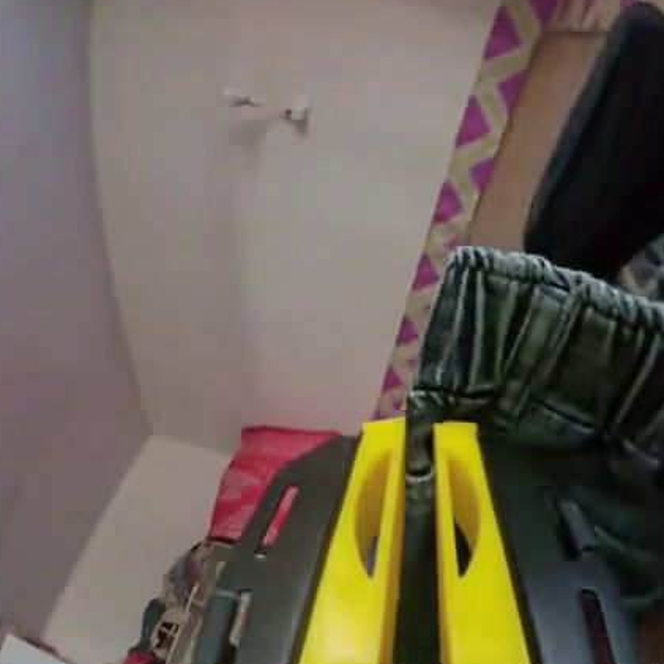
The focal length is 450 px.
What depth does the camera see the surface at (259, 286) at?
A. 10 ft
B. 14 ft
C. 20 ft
A
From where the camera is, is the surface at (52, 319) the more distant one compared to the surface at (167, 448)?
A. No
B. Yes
A
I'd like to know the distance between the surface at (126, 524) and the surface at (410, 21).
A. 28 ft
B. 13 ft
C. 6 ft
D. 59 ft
B
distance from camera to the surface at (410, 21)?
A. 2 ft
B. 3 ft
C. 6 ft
C
